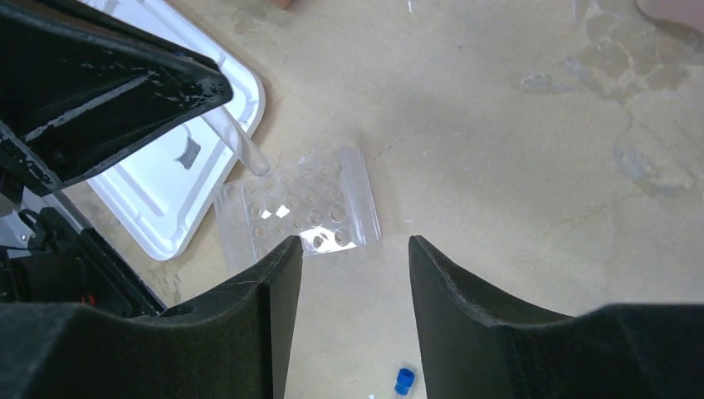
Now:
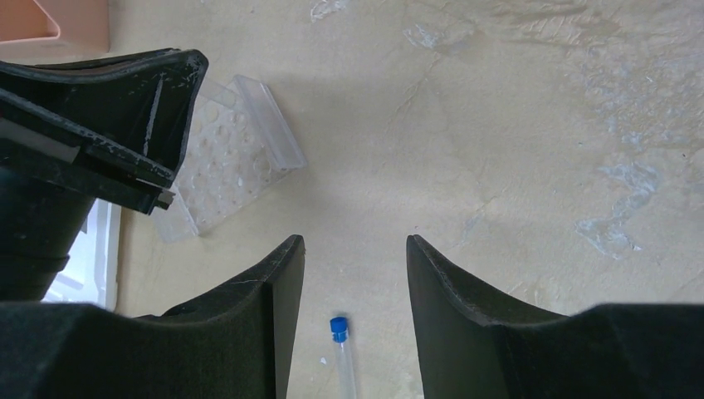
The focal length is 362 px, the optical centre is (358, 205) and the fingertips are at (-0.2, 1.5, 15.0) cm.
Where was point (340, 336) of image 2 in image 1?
[405, 389]
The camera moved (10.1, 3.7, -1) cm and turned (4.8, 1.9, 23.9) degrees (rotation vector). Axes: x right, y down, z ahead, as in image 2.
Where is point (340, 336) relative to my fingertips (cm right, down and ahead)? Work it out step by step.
In image 1: (405, 389)
Lens distortion: small
Without the rotation = (405, 389) rotated by (-4.8, -1.9, -23.9) degrees = (474, 392)
Parallax in x = 474 − 340 = 134 px
Pixels from centre = 474 − 358 = 116 px
Depth = (focal length × move right − pixels from centre × move ahead) ÷ parallax = (362 × 10.1 − 116 × (-1)) ÷ 134 = (3656.2 − (-116)) ÷ 134 = 3772.2 ÷ 134 = 28.2 cm
Right of the camera = (x − centre x) × depth ÷ focal length = (340 − 358) × 28.2 ÷ 362 = -1.4 cm
Down from the camera = (y − centre y) × depth ÷ focal length = (336 − 205) × 28.2 ÷ 362 = 10.2 cm
Offset = (right, down, depth) − fingertips = (-1.4, 10.2, 28.2) − (-0.2, 1.5, 15.0) = (-1.2, 8.7, 13.2) cm
If I closed now, would that point be between the fingertips? no
